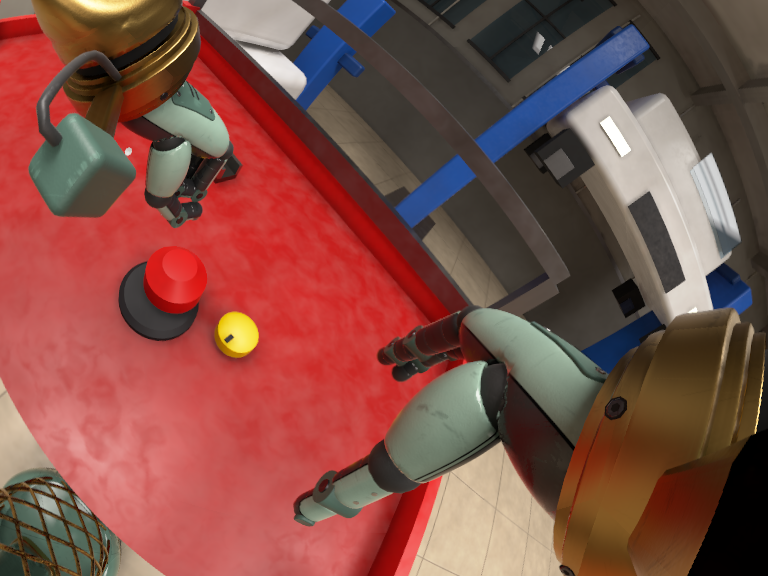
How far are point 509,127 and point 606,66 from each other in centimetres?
99.6

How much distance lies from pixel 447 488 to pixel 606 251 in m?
3.814

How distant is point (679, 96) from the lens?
2225mm

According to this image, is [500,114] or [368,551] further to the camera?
[500,114]

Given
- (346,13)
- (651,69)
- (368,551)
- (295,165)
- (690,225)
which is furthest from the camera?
(651,69)

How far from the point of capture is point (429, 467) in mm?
73

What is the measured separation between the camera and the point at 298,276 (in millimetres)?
522

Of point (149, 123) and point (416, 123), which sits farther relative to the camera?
point (416, 123)

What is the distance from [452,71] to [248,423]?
4.365 metres

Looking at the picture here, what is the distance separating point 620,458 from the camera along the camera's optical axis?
0.092 feet

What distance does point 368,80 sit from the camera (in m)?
3.737

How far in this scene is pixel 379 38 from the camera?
11.102 feet

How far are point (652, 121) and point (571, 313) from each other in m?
3.250

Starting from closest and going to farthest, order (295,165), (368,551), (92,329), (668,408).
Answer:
(668,408) → (92,329) → (368,551) → (295,165)

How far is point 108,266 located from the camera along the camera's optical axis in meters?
0.282

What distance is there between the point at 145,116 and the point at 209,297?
0.325 m

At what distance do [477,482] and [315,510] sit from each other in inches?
86.51

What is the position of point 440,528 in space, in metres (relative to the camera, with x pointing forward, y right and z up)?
(1.359, 0.315, -1.343)

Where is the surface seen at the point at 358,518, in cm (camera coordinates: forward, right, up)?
(35.0, -3.5, -32.0)

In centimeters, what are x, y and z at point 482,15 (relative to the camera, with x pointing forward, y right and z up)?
(282.6, 128.7, 356.1)

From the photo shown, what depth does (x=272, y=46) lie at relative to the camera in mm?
1213

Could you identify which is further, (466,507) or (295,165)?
(466,507)

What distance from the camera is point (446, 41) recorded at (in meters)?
3.139
